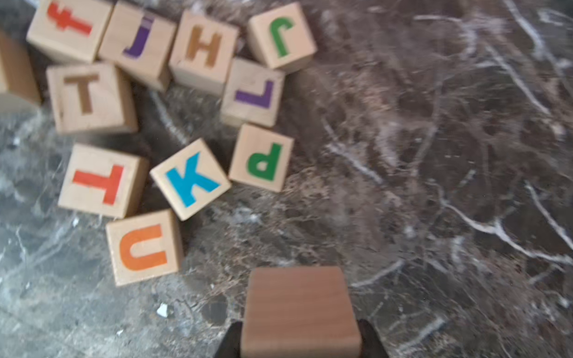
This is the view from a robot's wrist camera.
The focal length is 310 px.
> So how far away from us is the point at <264, 168> in this picture?
[A] 12.3 inches [B] 22.5 inches [C] 6.7 inches
C
> Find the depth of the point at <319, 29>.
[A] 16.0 inches [B] 8.3 inches
B
> Farther one, the point at <132, 10> or the point at <276, 197>?
[A] the point at <276, 197> [B] the point at <132, 10>
A
> Between the point at <416, 87> and the point at <319, 29>, how far is it?
[A] 5.6 inches [B] 3.3 inches [C] 15.6 inches [D] 9.3 inches
B
> Can you tell if the point at <210, 37> is closer to the camera than the point at <416, 87>?
[A] No [B] Yes
B
> What distance is the point at <410, 128> from the camera at?
[A] 36.1 inches [B] 9.0 inches [C] 18.0 inches [D] 72.4 inches
B
